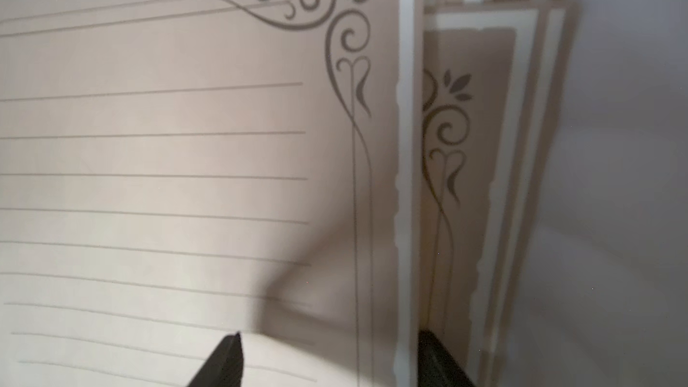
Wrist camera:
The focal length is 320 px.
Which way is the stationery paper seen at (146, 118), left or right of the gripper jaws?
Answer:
left
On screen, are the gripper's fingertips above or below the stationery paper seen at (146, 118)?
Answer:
below
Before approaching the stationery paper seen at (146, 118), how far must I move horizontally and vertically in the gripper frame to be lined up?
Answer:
left 0.051 m and up 0.057 m
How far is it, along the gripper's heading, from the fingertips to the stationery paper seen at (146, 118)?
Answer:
1 inch
